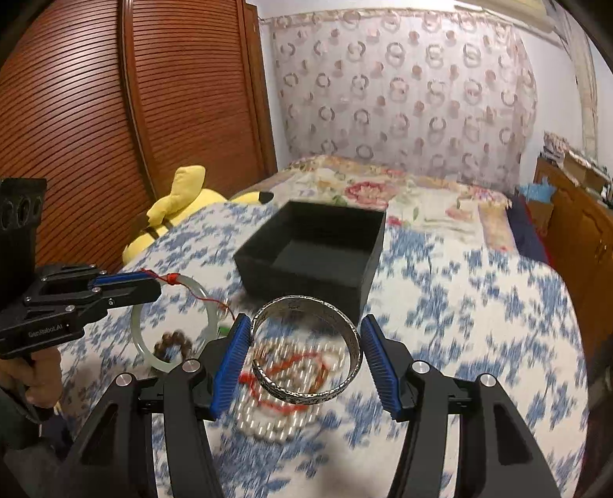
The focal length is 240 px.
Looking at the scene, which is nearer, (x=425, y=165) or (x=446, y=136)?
(x=446, y=136)

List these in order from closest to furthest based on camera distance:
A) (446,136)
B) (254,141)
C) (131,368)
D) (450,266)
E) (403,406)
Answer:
(403,406) → (131,368) → (450,266) → (254,141) → (446,136)

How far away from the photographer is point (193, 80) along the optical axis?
0.78m

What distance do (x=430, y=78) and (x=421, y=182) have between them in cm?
104.5

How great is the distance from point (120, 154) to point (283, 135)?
5.920 ft

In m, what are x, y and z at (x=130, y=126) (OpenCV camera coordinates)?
(-0.650, -0.466, 0.631)

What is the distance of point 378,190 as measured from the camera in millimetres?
1133

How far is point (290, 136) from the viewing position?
218.7 cm

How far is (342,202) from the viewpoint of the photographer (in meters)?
1.04

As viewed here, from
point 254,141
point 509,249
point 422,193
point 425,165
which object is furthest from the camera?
point 425,165

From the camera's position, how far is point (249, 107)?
3.807 ft

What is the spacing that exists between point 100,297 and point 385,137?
212.2cm

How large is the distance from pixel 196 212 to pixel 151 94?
2.143 ft

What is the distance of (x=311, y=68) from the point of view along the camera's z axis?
66.41 inches

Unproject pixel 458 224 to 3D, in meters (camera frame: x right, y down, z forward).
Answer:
(0.620, -0.109, 0.837)

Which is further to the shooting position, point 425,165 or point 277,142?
point 277,142

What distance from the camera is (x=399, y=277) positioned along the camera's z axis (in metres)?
0.26

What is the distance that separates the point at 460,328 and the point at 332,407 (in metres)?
0.14

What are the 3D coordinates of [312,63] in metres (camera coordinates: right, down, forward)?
(0.053, -1.635, 1.654)

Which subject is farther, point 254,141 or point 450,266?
point 254,141

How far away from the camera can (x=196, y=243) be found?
36.9 cm

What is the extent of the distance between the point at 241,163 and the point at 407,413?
1.34 metres

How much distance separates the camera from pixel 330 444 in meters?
0.13
